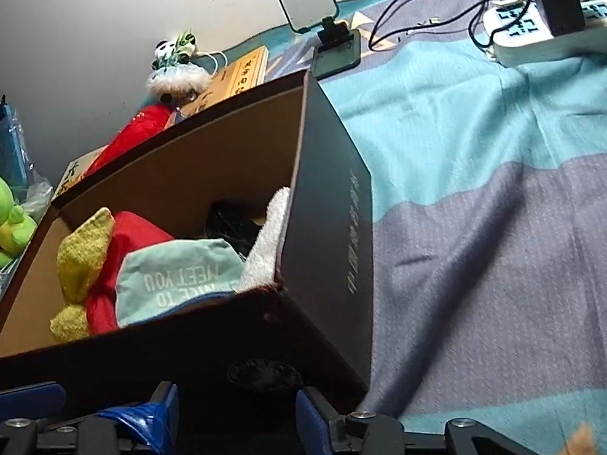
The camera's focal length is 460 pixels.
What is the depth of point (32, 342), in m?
0.412
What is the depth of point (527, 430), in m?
0.188
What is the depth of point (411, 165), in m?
0.341
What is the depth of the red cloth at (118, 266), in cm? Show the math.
Physical span ≈ 9.7 cm
Edges: (87, 319), (147, 221)
Span in pixels = √((147 − 87)² + (319 − 221)²) = 115 px
Depth = focal length × physical span ÷ span in pixels = 460 × 9.7 ÷ 115 = 38.8 cm
